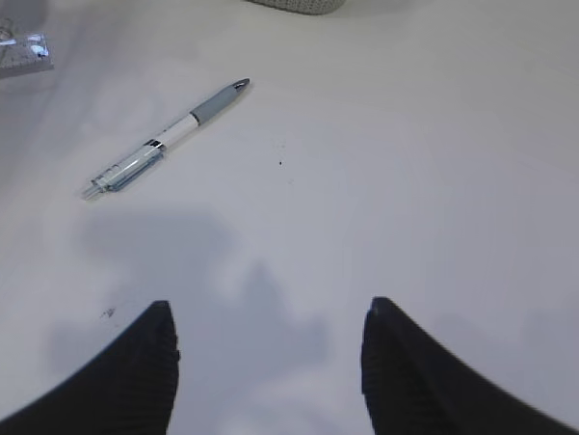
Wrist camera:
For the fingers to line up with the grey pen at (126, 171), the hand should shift 9.0 cm left.
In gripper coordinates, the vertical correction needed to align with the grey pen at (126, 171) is 3.3 cm down.
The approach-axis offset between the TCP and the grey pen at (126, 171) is 20.3 cm.
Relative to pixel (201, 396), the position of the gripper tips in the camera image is higher.
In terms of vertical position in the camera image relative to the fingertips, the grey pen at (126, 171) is further up.
